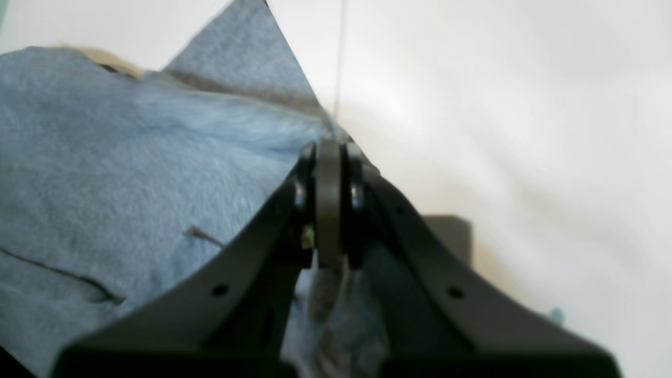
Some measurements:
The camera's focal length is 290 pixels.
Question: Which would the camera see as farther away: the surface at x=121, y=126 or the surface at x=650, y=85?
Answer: the surface at x=121, y=126

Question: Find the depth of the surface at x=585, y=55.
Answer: 0.16 m

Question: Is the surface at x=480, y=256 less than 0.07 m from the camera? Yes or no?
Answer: no

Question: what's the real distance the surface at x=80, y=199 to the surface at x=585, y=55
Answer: 0.37 m

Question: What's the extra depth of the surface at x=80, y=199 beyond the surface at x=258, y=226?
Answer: 0.16 m

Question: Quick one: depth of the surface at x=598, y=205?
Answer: 0.16 m

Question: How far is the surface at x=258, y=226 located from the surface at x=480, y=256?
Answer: 0.15 m

